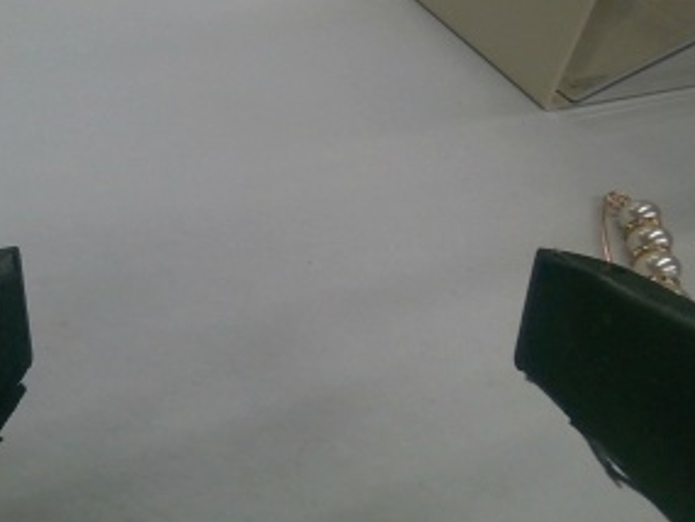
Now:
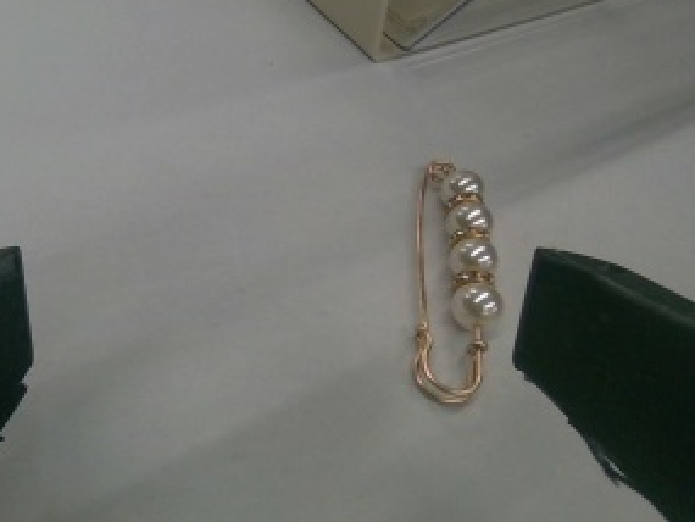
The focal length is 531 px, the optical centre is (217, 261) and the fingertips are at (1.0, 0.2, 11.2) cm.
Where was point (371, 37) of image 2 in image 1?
[546, 90]
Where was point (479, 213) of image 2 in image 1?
[660, 233]
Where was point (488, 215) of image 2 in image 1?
[669, 236]
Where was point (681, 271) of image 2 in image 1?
out of view
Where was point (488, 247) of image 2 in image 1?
[673, 259]
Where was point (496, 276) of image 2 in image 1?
[681, 281]
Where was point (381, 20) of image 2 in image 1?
[558, 76]
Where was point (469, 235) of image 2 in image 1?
[653, 249]
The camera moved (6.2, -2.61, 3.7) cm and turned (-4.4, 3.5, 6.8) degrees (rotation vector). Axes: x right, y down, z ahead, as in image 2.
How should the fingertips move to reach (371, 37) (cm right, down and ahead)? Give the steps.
In image 1: (546, 90)
Lens distortion: small
Without the rotation = (546, 90) rotated by (4.4, -3.5, -6.8) degrees = (487, 14)
Shift in x = 487 - 371 = 116 px
Pixels from centre = 487 - 217 = 270 px
Depth = (focal length * move right - pixels from centre * move ahead) / shift = (531 * 6.2 - 270 * 3.7) / 116 = (3292.2 - 999) / 116 = 2293.2 / 116 = 19.8 cm
Right of the camera = (x - centre x) * depth / focal length = (371 - 217) * 19.8 / 531 = 5.7 cm
Down from the camera = (y - centre y) * depth / focal length = (37 - 261) * 19.8 / 531 = -8.4 cm
Offset = (right, down, depth) - fingertips = (5.7, -8.4, 19.8) - (1.0, 0.2, 11.2) = (4.7, -8.6, 8.6) cm
Would the fingertips close on that exact spot? no
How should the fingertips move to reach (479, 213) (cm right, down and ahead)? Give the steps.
In image 1: (660, 233)
Lens distortion: small
Without the rotation = (660, 233) rotated by (4.4, -3.5, -6.8) degrees = (603, 146)
Shift in x = 603 - 479 = 124 px
Pixels from centre = 603 - 217 = 386 px
Depth = (focal length * move right - pixels from centre * move ahead) / shift = (531 * 6.2 - 386 * 3.7) / 124 = (3292.2 - 1428.2) / 124 = 1864 / 124 = 15.0 cm
Right of the camera = (x - centre x) * depth / focal length = (479 - 217) * 15.0 / 531 = 7.4 cm
Down from the camera = (y - centre y) * depth / focal length = (213 - 261) * 15.0 / 531 = -1.4 cm
Offset = (right, down, depth) - fingertips = (7.4, -1.4, 15.0) - (1.0, 0.2, 11.2) = (6.4, -1.6, 3.8) cm
Would the fingertips close on that exact spot? no
